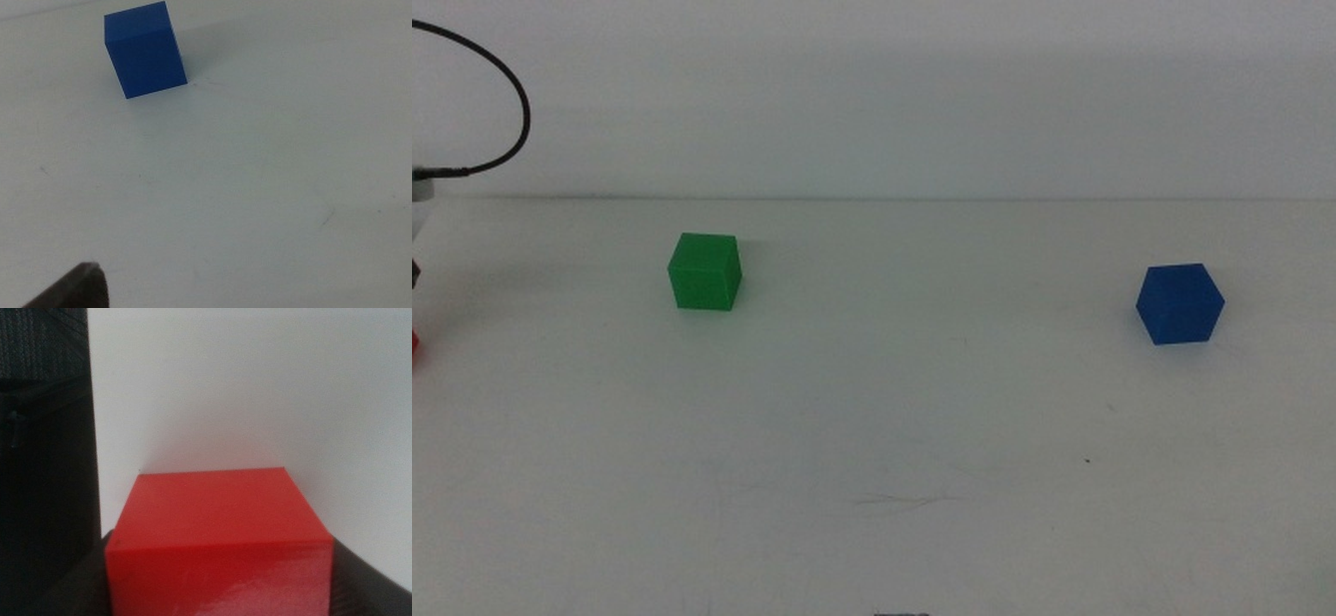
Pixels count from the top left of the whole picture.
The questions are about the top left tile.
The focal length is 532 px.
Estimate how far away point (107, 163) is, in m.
0.37
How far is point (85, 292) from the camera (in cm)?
10.2
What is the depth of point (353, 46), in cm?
43.5
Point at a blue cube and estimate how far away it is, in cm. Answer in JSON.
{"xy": [144, 50], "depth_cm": 41.0}
